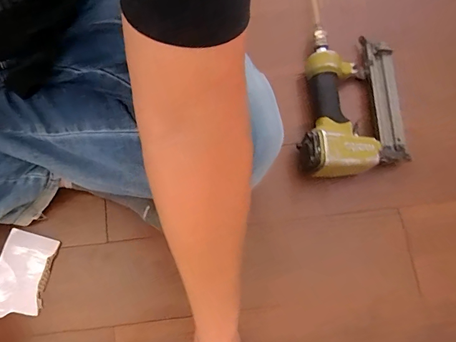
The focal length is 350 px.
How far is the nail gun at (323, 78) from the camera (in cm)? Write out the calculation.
Endpoints: (320, 28), (320, 178)
Physical size ≈ 23.2 cm
Size in pixels = 178 - 28 = 150 px
Depth = focal length × physical size / size in pixels = 350 × 23.2 / 150 = 54.1 cm
